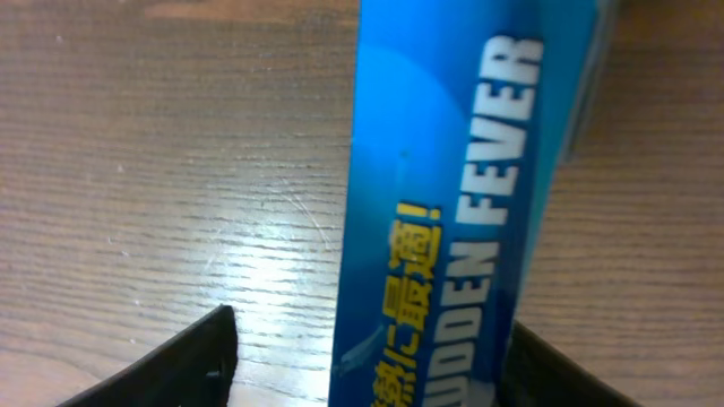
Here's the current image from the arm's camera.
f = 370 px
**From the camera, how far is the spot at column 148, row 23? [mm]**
143

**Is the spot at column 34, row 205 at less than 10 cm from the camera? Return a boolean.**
False

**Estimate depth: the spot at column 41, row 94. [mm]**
157

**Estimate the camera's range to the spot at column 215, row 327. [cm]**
8.0

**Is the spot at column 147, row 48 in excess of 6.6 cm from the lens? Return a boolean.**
True

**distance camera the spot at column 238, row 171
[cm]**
15.3

